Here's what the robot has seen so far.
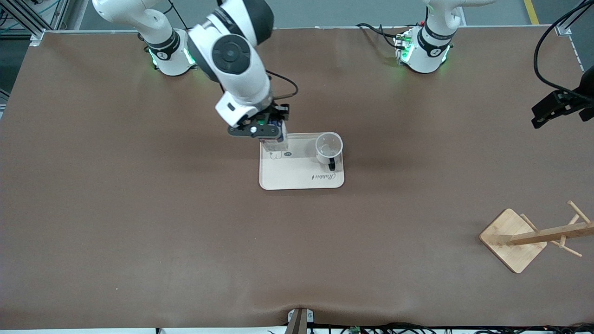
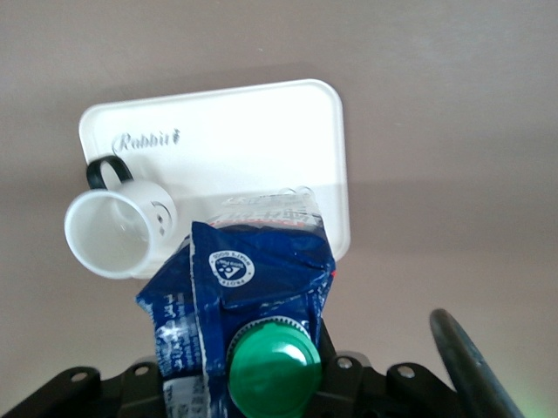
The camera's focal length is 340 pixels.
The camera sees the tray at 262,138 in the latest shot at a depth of 391 millimeters.
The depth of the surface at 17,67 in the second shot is 388 millimeters.
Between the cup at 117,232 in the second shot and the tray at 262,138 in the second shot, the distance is 213 millimeters.
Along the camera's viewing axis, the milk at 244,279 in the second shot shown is 116 millimeters out.
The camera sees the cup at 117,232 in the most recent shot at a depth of 415 millimeters.
